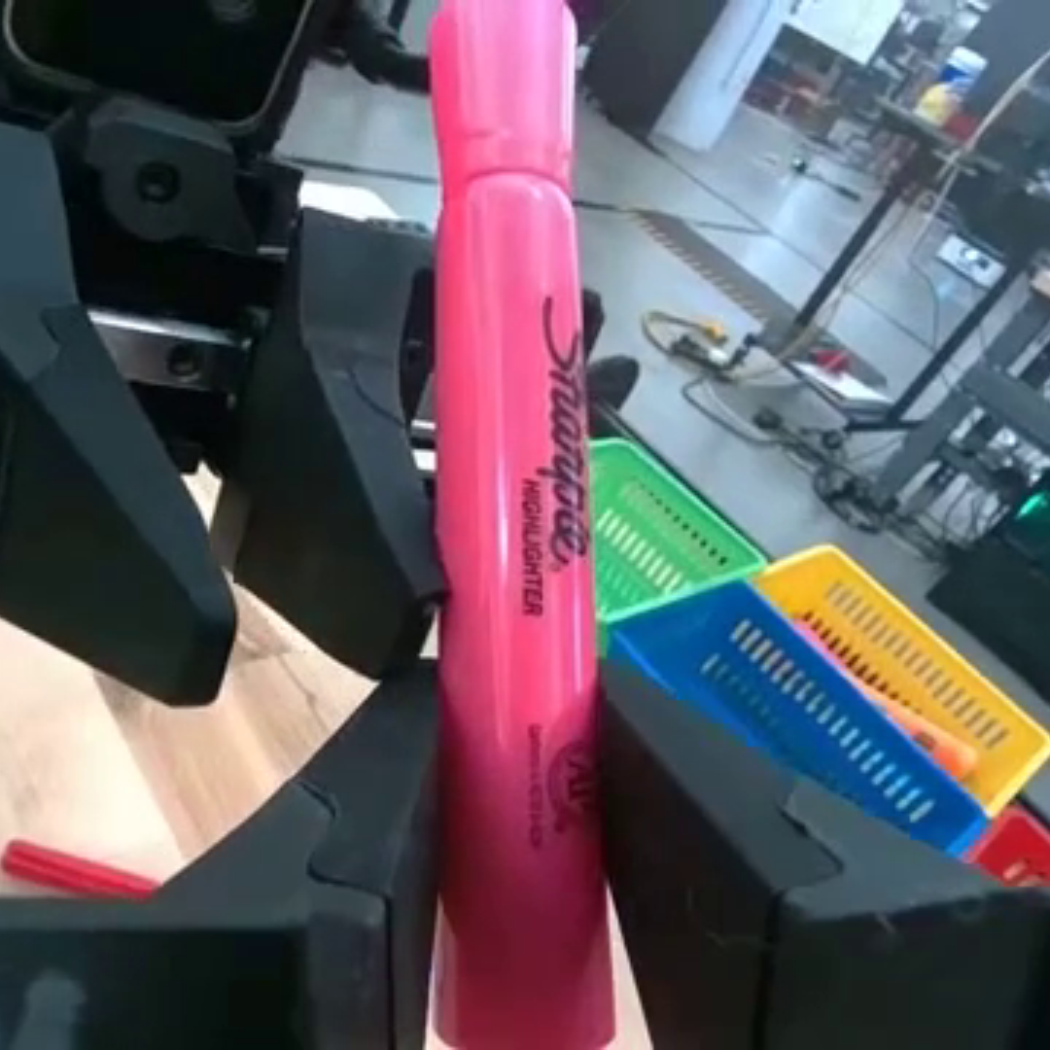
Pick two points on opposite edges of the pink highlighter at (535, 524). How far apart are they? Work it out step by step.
Actual span ≈ 1.6 cm
Edges: (440, 525), (588, 524)
Apparent span = √((588 − 440)² + (525 − 524)²) = 148 px
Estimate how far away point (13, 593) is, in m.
0.106
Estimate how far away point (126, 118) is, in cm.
14.4
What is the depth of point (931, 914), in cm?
4.4
